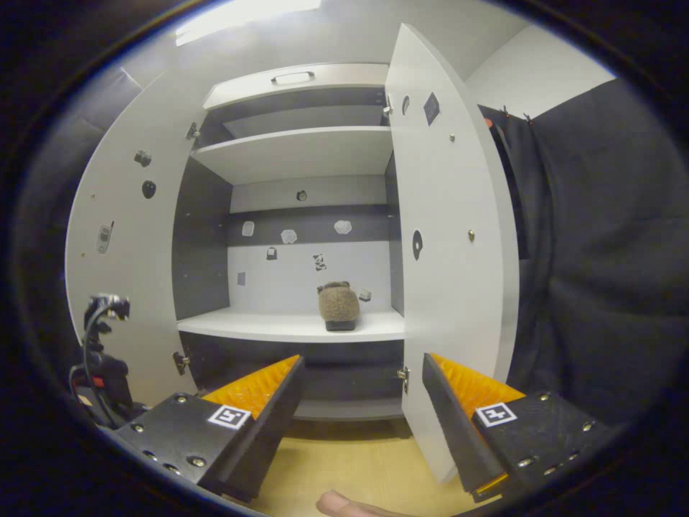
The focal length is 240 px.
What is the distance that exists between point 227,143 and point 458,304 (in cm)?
59.2

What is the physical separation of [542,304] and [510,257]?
3.290ft

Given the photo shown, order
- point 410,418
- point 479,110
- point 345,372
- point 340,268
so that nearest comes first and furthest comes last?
point 479,110 → point 410,418 → point 345,372 → point 340,268

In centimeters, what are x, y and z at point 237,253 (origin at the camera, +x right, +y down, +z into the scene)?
(-34.4, -1.8, 67.9)

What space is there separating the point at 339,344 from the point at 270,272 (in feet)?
1.05

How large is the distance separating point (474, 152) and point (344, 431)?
24.94 inches

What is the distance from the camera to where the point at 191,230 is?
19.09 inches

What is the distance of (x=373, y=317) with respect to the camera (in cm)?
52.1

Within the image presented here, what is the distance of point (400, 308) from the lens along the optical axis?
51.0 centimetres

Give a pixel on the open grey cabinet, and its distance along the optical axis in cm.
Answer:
(298, 154), 53.1 cm

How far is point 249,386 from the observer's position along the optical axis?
96mm

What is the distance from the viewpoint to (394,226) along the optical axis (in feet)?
1.76

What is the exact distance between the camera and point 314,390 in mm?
449

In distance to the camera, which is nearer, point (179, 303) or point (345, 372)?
point (179, 303)

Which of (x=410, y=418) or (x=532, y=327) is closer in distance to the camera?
(x=410, y=418)

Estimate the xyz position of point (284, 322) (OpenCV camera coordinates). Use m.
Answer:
(-0.133, 0.158, 0.473)

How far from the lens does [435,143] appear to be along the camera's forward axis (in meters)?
0.20

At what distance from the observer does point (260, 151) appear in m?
0.49
